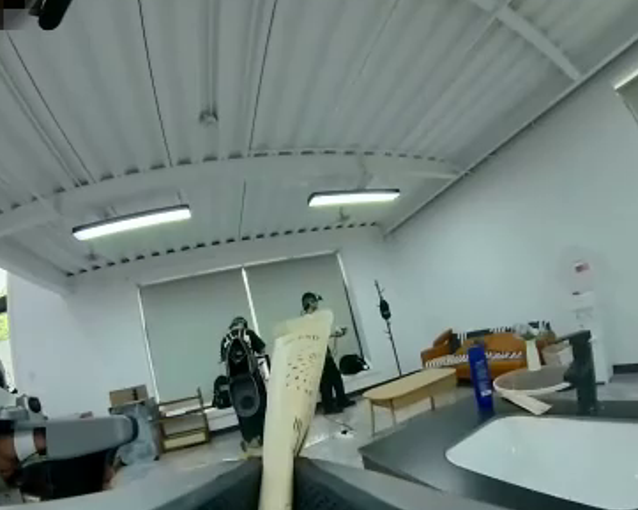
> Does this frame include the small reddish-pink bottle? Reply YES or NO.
NO
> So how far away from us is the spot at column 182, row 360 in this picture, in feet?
11.6
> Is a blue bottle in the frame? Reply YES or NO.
YES
